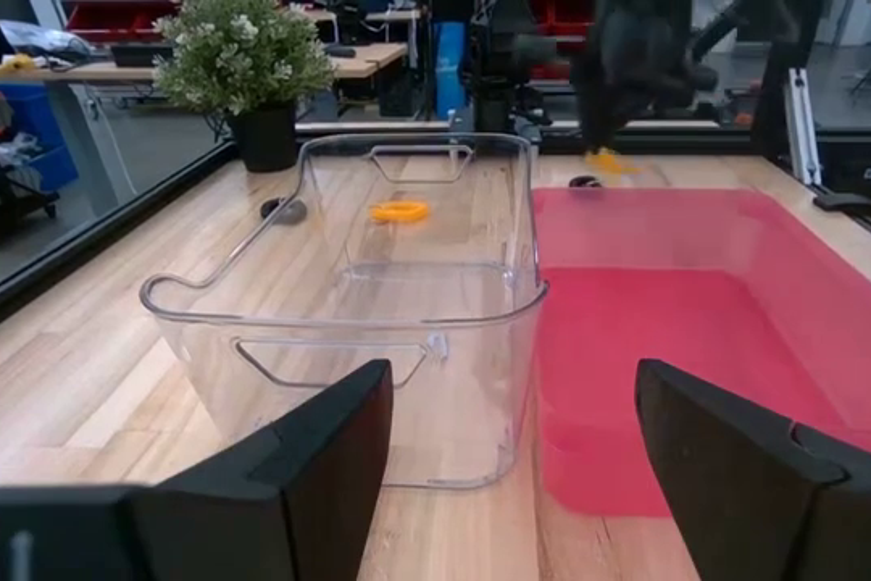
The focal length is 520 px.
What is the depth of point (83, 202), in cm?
309.5
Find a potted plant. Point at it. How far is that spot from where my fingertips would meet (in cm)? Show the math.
Where the fingertips would meet: pixel (519, 387), depth ≈ 11.0 cm
Potted plant: pixel (249, 63), depth ≈ 57.9 cm
Forward = object depth - fingertip depth = 57.9 - 11.0 = 46.9 cm
Right of the fingertips ≈ -25.7 cm
Down from the fingertips ≈ -27.8 cm
Straight-line distance = sqrt(forward^2 + right^2 + down^2) = sqrt(46.9^2 + (-25.7)^2 + (-27.8)^2) = 60.3 cm
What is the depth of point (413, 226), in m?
0.532
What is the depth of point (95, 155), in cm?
276.7
